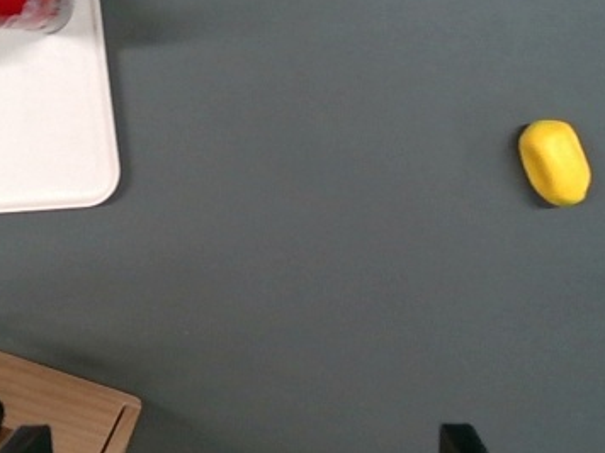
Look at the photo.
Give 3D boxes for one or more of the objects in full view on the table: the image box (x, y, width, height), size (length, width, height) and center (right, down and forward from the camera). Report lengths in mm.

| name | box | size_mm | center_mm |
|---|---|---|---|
| yellow block | [518, 120, 73, 87] | [77, 46, 47] | [221, -58, 587] |

